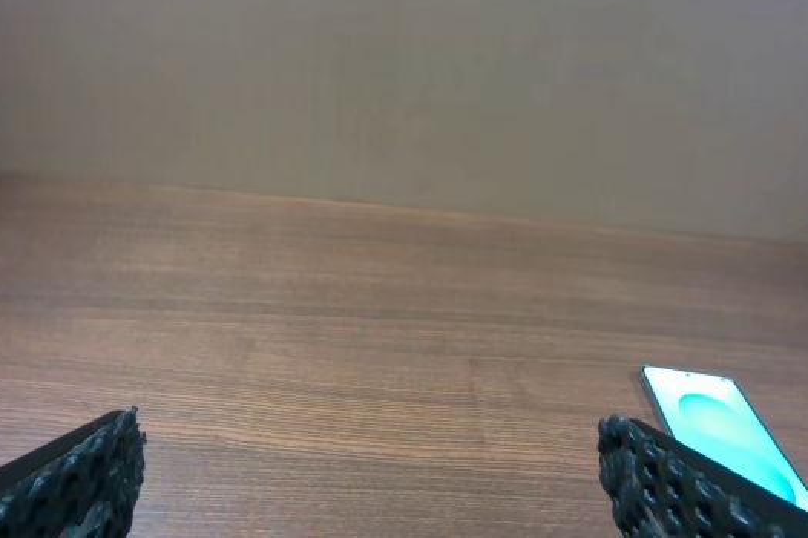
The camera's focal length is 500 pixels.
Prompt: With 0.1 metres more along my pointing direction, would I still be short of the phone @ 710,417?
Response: yes

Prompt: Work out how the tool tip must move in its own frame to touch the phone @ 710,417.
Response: Move the gripper 22.8 centimetres to the right, 17.4 centimetres down and 19.0 centimetres forward.

